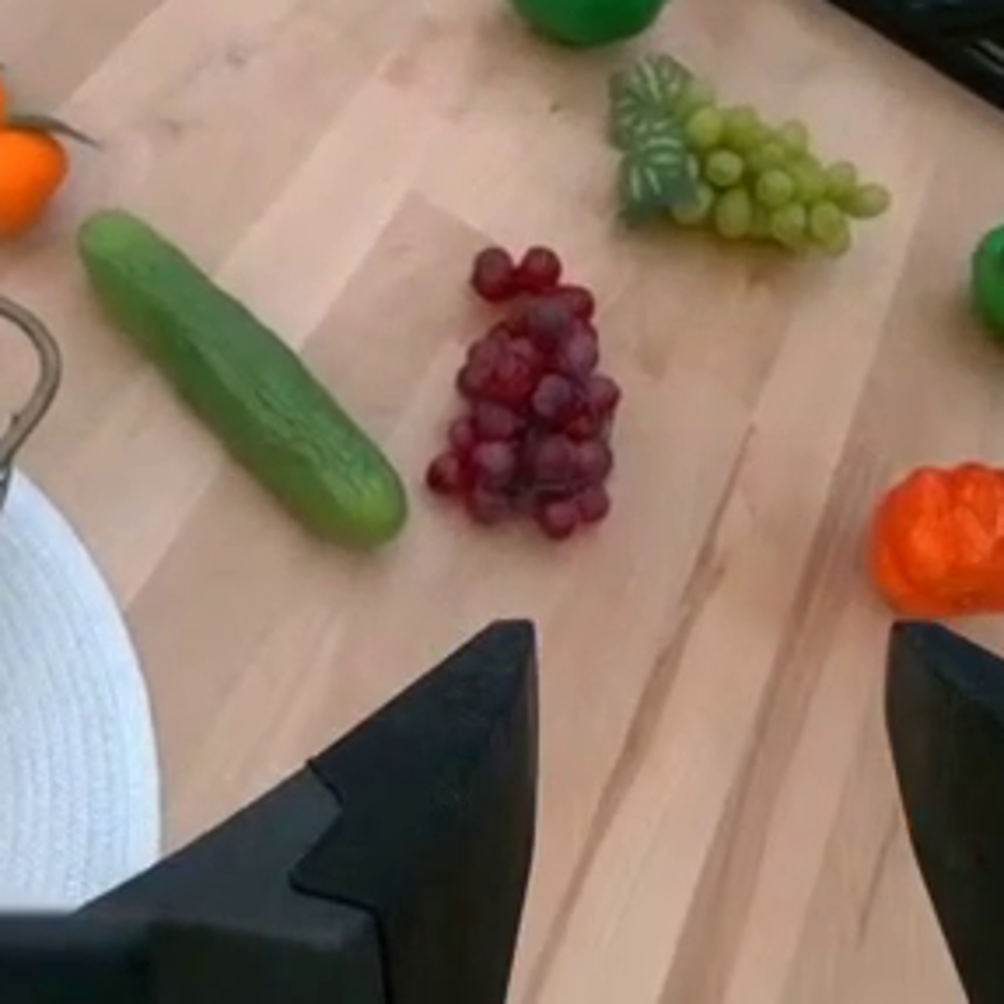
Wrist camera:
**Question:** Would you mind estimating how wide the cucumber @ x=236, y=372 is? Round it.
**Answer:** 4 cm.

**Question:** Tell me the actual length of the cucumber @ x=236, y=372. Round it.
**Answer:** 17 cm.

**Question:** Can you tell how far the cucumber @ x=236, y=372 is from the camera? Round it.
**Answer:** 42 cm.

